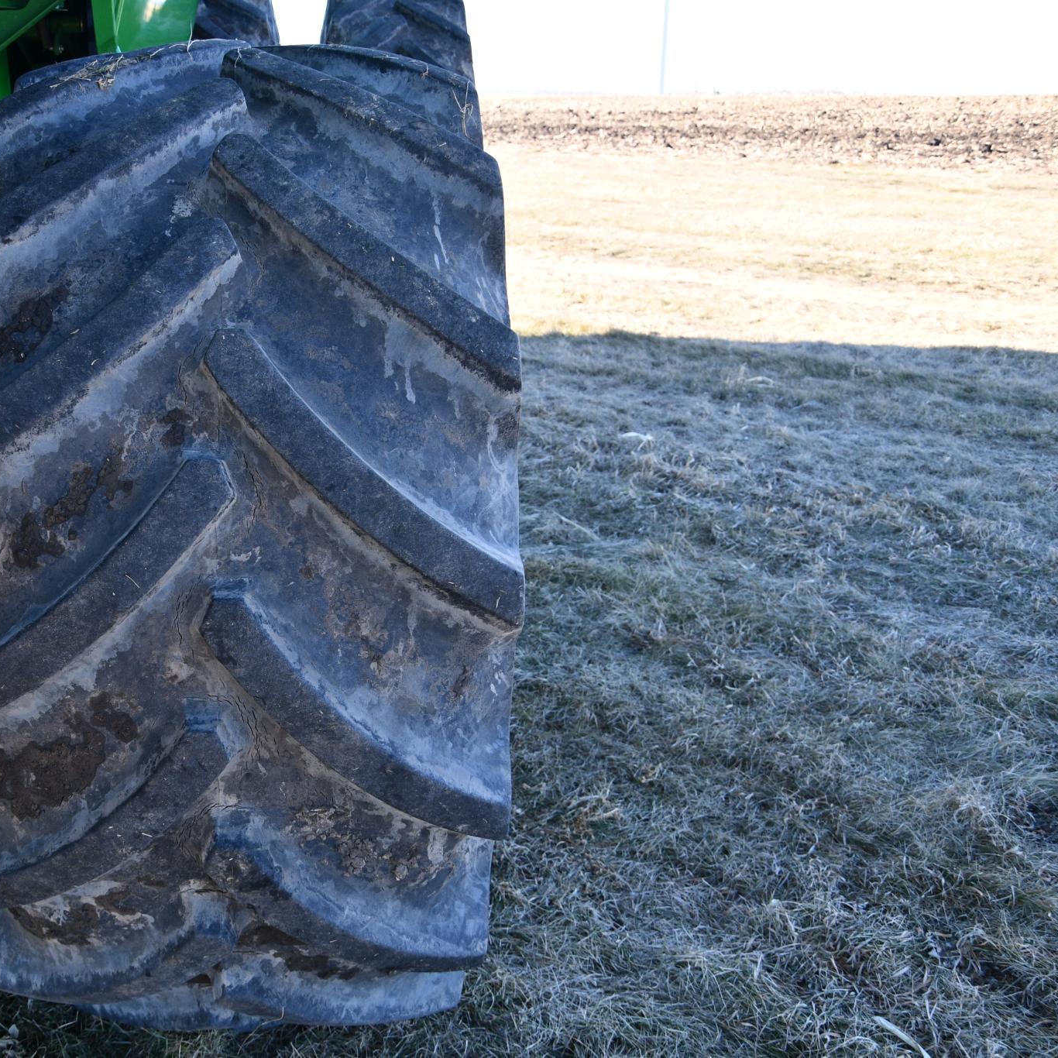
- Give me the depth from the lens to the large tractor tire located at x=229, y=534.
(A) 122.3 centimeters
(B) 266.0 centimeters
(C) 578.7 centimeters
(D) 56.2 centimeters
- B
